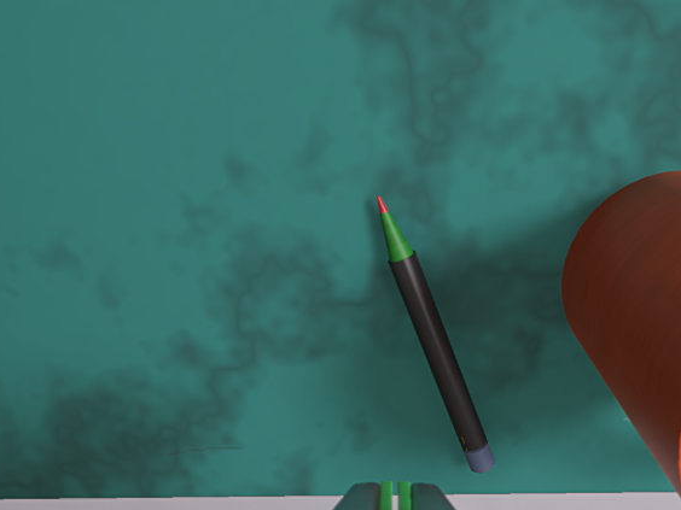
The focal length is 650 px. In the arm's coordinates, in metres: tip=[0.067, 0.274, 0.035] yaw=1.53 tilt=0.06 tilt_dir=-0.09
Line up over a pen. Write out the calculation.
Pen: at (436, 345)
Going straight down, the gripper lands at: (398, 318)
Offset right in the picture ≈ 0.012 m
Offset up in the picture ≈ -0.006 m
Picture right, in the arm's axes = (cos(yaw), sin(yaw)) = (cos(1.53), sin(1.53)) = (0.041, 0.999)
Picture up, in the arm's axes = (-sin(yaw), cos(yaw)) = (-0.999, 0.041)
Move = offset right × picture right + offset up × picture up = 0.012 × (0.041, 0.999) + (-0.006) × (-0.999, 0.041) = (0.006, 0.012) m
Goal = tip + move = (0.067, 0.274) + (0.006, 0.012) = (0.073, 0.286) m
Length of the move = √(0.006² + 0.012²) = 0.013 m
Already lined up (within 0.02 m)? 0.013 < 0.02, so yes
